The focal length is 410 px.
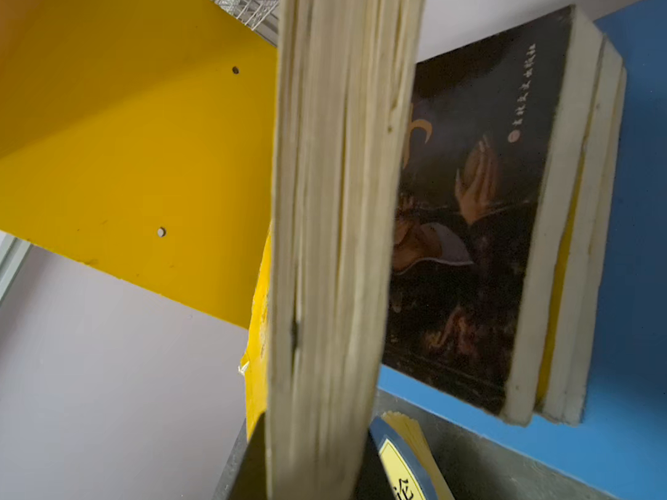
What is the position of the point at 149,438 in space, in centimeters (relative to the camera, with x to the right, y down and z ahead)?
(-27.3, 25.6, 62.5)

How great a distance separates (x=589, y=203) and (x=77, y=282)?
0.594 meters

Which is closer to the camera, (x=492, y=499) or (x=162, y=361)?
(x=492, y=499)

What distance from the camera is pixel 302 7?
0.187ft

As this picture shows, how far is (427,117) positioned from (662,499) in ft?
0.516

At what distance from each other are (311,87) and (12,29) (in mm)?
248

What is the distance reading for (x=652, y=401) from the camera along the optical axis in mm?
148

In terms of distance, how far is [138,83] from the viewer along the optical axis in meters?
0.263

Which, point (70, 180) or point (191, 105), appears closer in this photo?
point (70, 180)

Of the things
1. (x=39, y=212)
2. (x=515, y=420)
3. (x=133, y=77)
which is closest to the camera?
(x=515, y=420)

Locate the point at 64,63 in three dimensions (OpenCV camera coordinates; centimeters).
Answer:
(-16.9, -10.9, 23.8)

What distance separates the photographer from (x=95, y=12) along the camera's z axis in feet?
0.811

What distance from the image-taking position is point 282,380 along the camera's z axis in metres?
0.066

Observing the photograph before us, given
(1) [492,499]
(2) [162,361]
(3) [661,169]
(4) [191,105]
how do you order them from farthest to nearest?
(2) [162,361] → (1) [492,499] → (4) [191,105] → (3) [661,169]

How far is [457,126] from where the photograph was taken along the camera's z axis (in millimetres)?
190

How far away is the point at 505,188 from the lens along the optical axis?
16.1 centimetres

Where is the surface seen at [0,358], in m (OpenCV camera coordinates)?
(-0.431, 0.130, 0.524)

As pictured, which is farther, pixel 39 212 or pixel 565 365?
pixel 39 212

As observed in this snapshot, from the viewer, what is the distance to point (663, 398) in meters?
0.146

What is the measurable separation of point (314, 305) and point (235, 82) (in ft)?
0.907

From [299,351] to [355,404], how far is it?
0.014 m

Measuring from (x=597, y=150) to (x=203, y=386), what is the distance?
2.022ft

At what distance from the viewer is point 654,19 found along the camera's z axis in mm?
187
